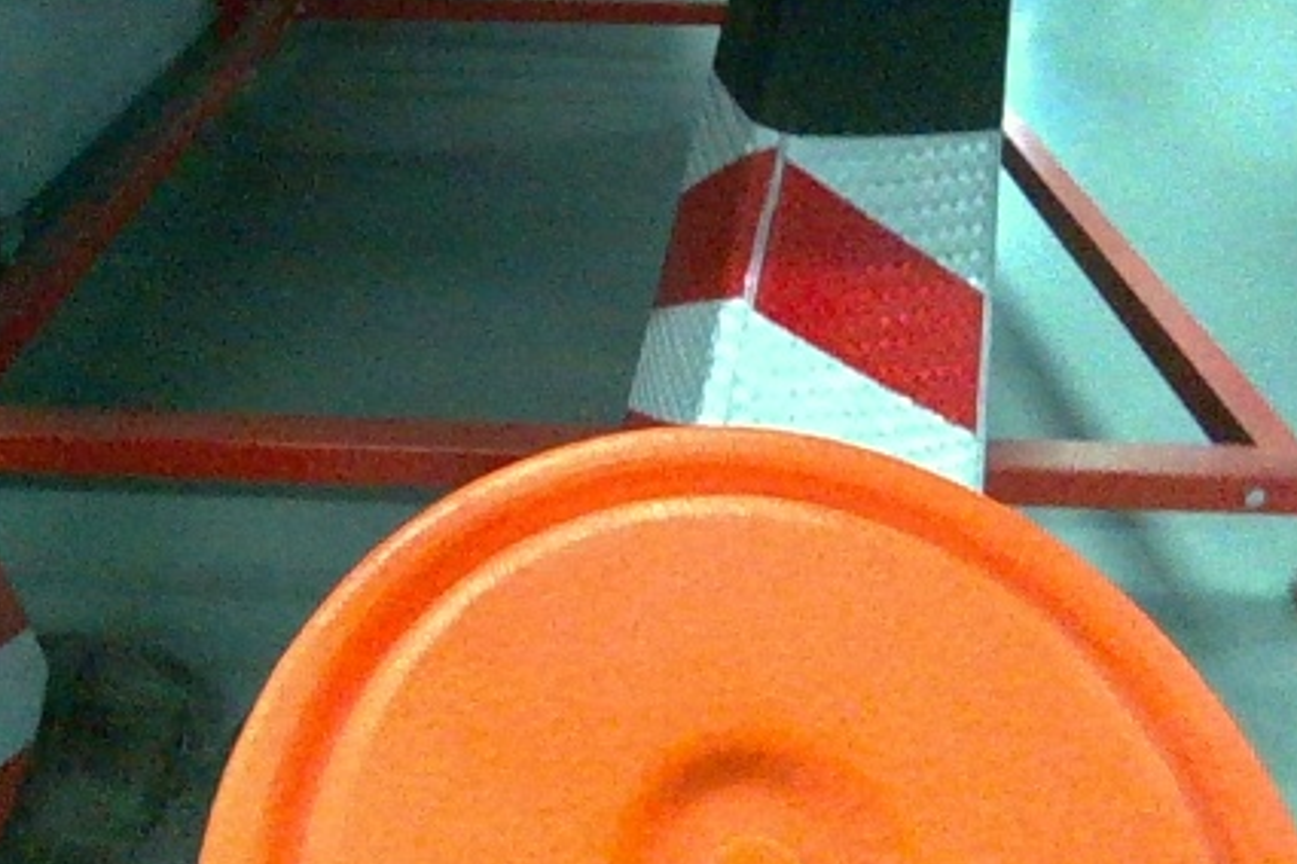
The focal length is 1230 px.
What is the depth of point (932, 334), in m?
0.530
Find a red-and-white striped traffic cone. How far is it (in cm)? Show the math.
Pixel: (837, 123)
Endpoints: (715, 47), (1002, 104)
Apparent span = sqrt((1002 - 715)^2 + (104 - 47)^2) = 293 px
Real span: about 12.5 cm
Depth = focal length * real span / apparent span = 1230 * 12.5 / 293 = 52.5 cm
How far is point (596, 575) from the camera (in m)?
0.066
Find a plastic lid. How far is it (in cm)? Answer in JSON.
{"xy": [776, 804], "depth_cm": 6.8}
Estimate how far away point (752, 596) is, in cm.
6.6
